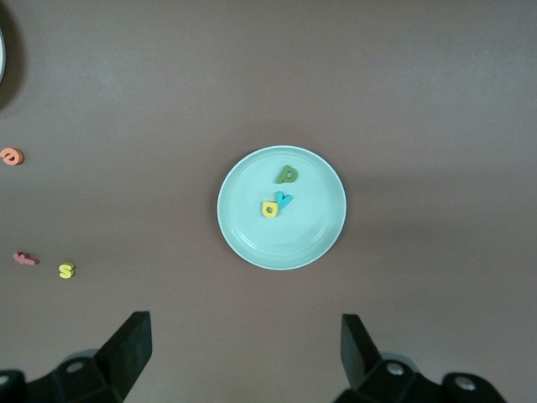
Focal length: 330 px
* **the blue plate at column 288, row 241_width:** 19.8 cm.
